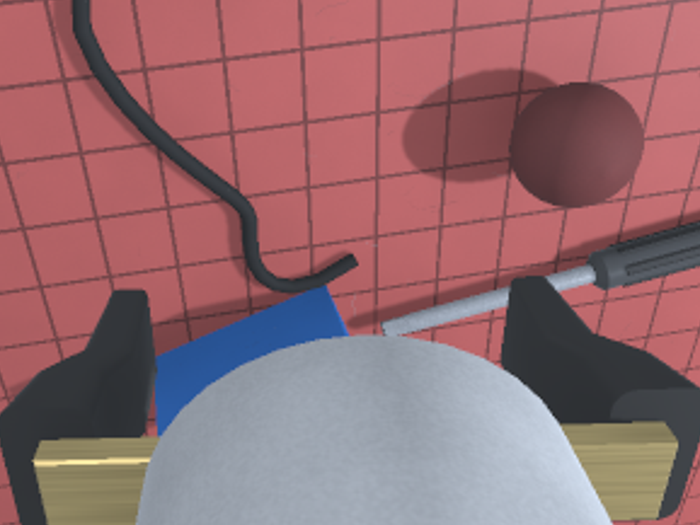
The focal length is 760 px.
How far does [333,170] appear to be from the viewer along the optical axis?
0.26m

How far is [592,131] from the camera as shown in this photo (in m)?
0.23

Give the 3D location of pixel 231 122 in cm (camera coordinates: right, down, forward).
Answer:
(-3.8, -4.5, 24.0)

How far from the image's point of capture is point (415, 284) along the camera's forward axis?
0.972ft

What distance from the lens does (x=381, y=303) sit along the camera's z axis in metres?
0.30

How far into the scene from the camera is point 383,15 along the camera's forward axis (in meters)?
0.23

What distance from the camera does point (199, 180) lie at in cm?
24.3

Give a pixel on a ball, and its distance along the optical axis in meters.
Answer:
(577, 143), 0.235 meters

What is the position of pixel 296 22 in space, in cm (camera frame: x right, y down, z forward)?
(-1.7, -7.2, 22.8)

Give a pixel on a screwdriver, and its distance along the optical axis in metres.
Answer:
(635, 260), 0.298 metres

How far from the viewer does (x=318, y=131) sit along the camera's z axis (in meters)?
0.25

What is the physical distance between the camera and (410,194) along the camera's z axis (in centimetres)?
27.3
